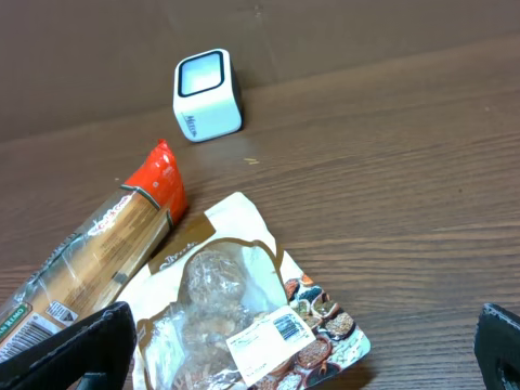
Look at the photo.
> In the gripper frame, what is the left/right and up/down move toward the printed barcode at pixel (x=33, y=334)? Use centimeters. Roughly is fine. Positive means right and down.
[-20, 13]
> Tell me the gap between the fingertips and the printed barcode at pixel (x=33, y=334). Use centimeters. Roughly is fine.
27
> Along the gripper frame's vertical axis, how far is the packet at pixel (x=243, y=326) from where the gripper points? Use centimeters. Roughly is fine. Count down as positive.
11
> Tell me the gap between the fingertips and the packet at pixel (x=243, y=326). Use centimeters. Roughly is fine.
16
